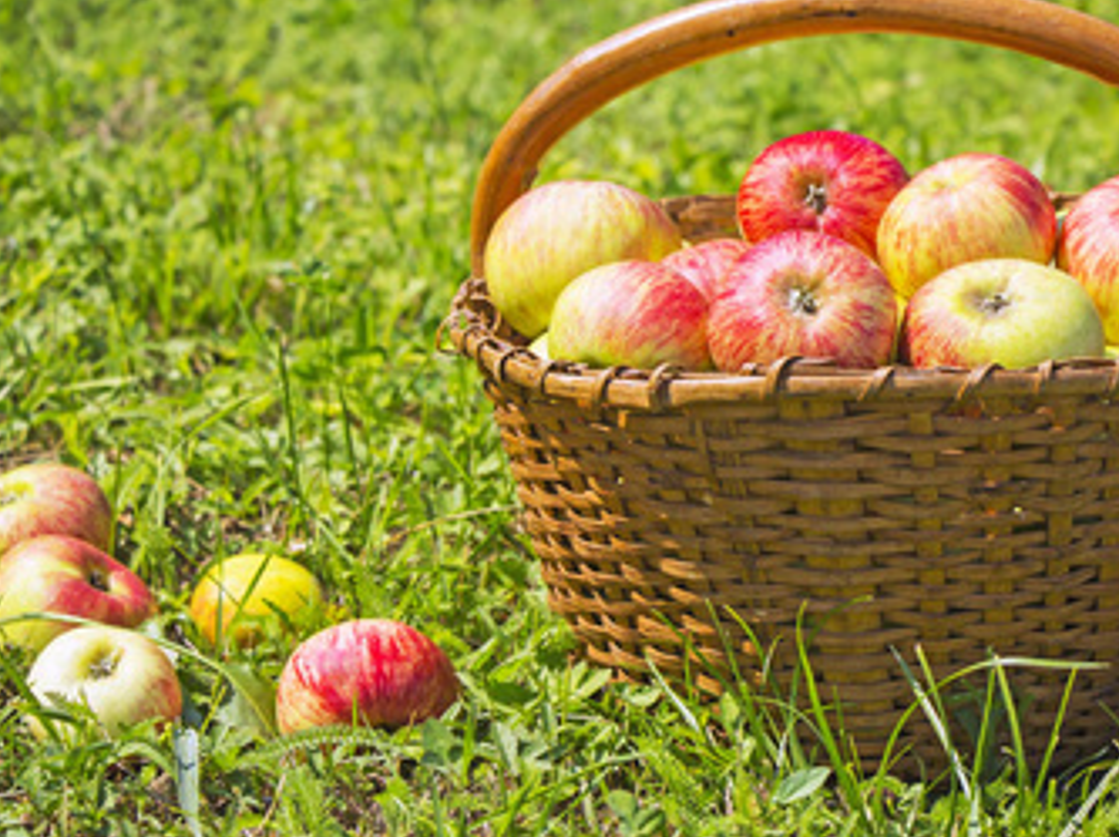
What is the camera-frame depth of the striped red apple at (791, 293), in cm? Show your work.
Opposite edges: (711, 303), (897, 304)
True size across the view: about 26.4 cm
Size in the image = sqrt((897 - 711)^2 + (304 - 303)^2) = 186 px
Focal length: about 1410 px
Distance from the camera = focal length * true size / size in the image = 1410 * 26.4 / 186 = 200.1 cm
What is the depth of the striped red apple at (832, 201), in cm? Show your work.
Opposite edges: (738, 187), (903, 187)
True size across the view: about 28.4 cm
Size in the image = 903 - 738 = 165 px
Distance from the camera = focal length * true size / size in the image = 1410 * 28.4 / 165 = 242.7 cm
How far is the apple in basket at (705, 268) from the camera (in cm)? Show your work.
Opposite edges: (743, 241), (700, 293)
True size across the view: about 11.0 cm
Size in the image = sqrt((743 - 700)^2 + (293 - 241)^2) = 67 px
Distance from the camera = focal length * true size / size in the image = 1410 * 11.0 / 67 = 231.5 cm
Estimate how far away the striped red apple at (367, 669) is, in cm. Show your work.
Opposite edges: (276, 690), (459, 681)
True size across the view: about 26.3 cm
Size in the image = sqrt((459 - 276)^2 + (690 - 681)^2) = 183 px
Distance from the camera = focal length * true size / size in the image = 1410 * 26.3 / 183 = 202.6 cm
